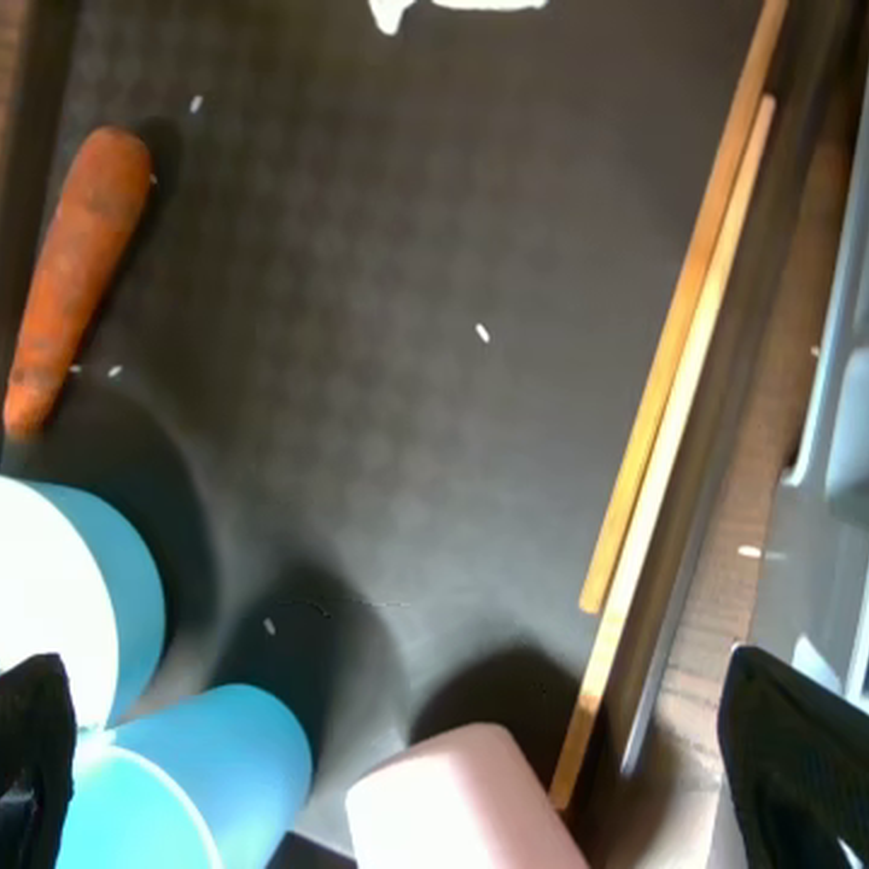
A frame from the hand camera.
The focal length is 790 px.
Operator: A puck slides from the carrot horizontally toward the left border of the image. Will it go over the image's central vertical line?
Robot: no
Operator: If you slide a card upward over the picture from the bottom, which of the blue cup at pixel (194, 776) or the carrot disappears later?
Robot: the carrot
